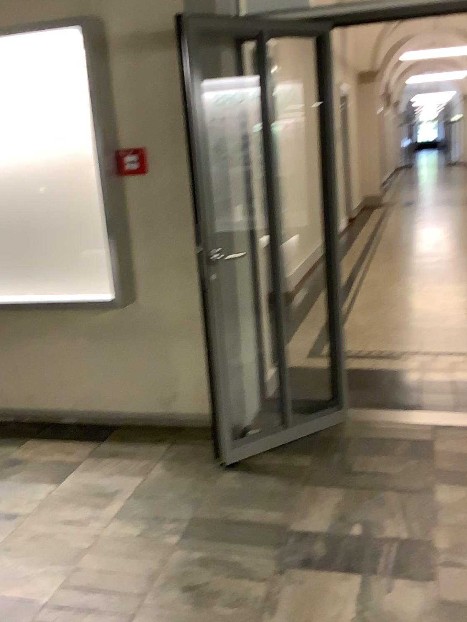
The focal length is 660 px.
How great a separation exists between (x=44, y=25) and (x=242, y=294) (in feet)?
5.81

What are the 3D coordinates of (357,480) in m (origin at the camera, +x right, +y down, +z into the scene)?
(0.58, 0.78, 3.08)

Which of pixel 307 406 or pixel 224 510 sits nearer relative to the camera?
pixel 224 510

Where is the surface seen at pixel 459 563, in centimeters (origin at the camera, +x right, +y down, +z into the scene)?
(83, 92, 243)

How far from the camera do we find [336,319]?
3525mm

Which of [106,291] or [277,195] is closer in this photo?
[277,195]

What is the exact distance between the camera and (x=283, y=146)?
11.4 ft

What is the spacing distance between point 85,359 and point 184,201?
1105 millimetres

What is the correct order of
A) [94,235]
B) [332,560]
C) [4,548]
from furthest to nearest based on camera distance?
[94,235] → [4,548] → [332,560]

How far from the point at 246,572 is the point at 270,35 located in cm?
235

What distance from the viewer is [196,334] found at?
364 cm

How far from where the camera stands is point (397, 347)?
4852mm

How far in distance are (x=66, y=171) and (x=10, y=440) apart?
61.5 inches

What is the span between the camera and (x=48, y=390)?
13.0 feet

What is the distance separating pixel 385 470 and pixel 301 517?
0.55 meters

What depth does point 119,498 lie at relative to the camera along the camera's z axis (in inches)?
122

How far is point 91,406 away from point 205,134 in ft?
5.61

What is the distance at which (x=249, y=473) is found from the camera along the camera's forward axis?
3.22 metres

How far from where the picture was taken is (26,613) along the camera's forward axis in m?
2.40

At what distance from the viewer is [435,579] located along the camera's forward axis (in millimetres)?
2361

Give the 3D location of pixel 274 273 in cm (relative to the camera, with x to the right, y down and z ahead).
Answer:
(21, -20, 336)

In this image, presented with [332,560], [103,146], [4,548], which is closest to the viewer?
[332,560]

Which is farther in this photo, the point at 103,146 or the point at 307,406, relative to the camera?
the point at 307,406
